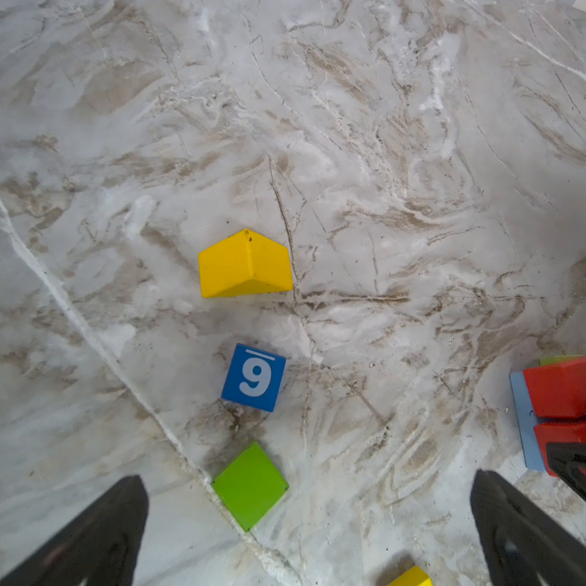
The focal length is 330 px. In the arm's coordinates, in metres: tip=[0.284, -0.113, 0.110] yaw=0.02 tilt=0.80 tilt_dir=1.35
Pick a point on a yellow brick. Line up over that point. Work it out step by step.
Yellow brick: at (247, 263)
Spot straight below the gripper: (270, 462)
Offset right in the picture ~ -0.018 m
Offset up in the picture ~ 0.099 m
Picture right, in the arm's axes = (cos(yaw), sin(yaw)) = (cos(0.02), sin(0.02)) = (1.000, 0.020)
Picture up, in the arm's axes = (-sin(yaw), cos(yaw)) = (-0.020, 1.000)
Move = offset right * picture right + offset up * picture up = -0.018 * (1.000, 0.020) + 0.099 * (-0.020, 1.000) = (-0.020, 0.099) m
Goal = tip + move = (0.284, -0.113) + (-0.020, 0.099) = (0.264, -0.014) m
Distance to move = sqrt((-0.020)**2 + 0.099**2) = 0.101 m
Lined up before the move (within 0.02 m)? 0.101 >= 0.02, so no
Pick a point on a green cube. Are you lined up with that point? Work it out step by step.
Green cube: at (250, 485)
Spot straight below the gripper: (270, 462)
Offset right in the picture ~ -0.009 m
Offset up in the picture ~ -0.010 m
Picture right, in the arm's axes = (cos(yaw), sin(yaw)) = (cos(0.02), sin(0.02)) = (1.000, 0.020)
Picture up, in the arm's axes = (-sin(yaw), cos(yaw)) = (-0.020, 1.000)
Move = offset right * picture right + offset up * picture up = -0.009 * (1.000, 0.020) + (-0.010) * (-0.020, 1.000) = (-0.009, -0.010) m
Goal = tip + move = (0.284, -0.113) + (-0.009, -0.010) = (0.275, -0.123) m
Distance to move = sqrt((-0.009)**2 + (-0.010)**2) = 0.013 m
Lined up (within 0.02 m)? 0.013 < 0.02, so yes
